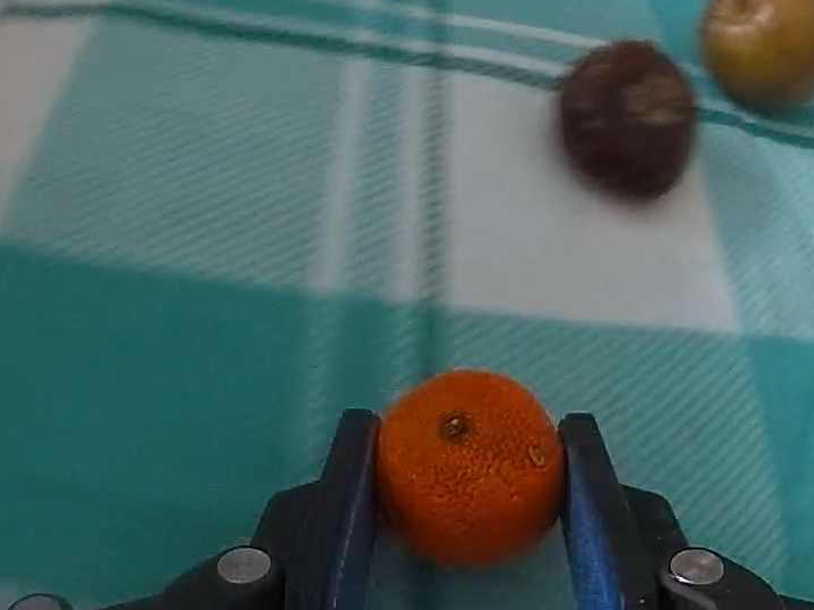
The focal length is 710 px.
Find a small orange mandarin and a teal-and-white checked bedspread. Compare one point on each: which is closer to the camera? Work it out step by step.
Small orange mandarin: at (468, 468), depth ≈ 10.3 cm
Teal-and-white checked bedspread: at (246, 206), depth ≈ 15.3 cm
Depths: 10.3 < 15.3
Closer: small orange mandarin
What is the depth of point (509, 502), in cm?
10.1
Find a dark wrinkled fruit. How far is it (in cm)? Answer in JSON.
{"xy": [625, 117], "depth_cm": 17.2}
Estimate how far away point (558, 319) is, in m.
0.157
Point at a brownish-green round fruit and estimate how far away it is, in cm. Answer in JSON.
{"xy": [767, 38], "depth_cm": 19.6}
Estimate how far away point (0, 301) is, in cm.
12.5
